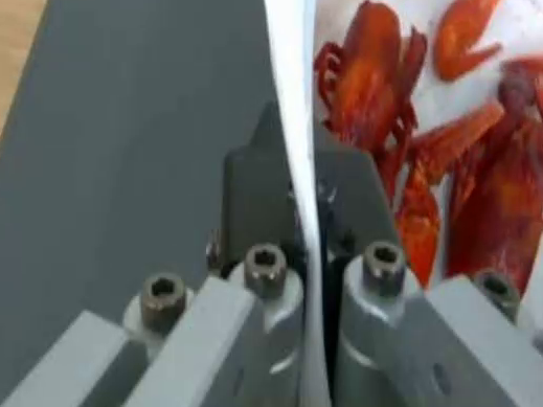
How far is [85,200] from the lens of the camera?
195mm

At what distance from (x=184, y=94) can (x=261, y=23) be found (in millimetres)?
51

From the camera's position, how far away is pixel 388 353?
98mm

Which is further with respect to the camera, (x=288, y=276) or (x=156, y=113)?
(x=156, y=113)

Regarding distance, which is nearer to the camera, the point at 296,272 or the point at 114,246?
the point at 296,272

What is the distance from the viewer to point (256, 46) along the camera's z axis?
238 mm

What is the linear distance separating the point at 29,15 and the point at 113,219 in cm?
8.8

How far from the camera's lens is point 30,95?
205 millimetres

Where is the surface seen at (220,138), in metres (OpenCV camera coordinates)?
(-0.022, -0.021, 0.215)

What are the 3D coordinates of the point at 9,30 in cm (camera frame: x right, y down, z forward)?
(-11.7, -5.7, 21.6)

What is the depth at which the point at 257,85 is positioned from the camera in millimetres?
229

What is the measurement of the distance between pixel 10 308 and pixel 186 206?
6.8 centimetres

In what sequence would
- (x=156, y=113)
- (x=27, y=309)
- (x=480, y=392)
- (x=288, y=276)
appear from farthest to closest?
(x=156, y=113) → (x=27, y=309) → (x=288, y=276) → (x=480, y=392)

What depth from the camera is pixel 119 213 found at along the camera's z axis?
0.196 m

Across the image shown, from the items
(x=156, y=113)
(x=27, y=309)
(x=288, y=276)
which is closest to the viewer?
(x=288, y=276)

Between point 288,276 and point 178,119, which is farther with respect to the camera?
point 178,119

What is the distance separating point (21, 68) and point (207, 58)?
0.081m

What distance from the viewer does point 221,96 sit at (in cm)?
22.3

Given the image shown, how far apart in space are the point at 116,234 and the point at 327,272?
109 mm

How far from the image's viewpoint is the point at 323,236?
112mm

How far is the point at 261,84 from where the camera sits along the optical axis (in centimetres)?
23.0

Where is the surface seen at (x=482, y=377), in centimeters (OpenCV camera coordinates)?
(2.9, 1.8, 7.5)
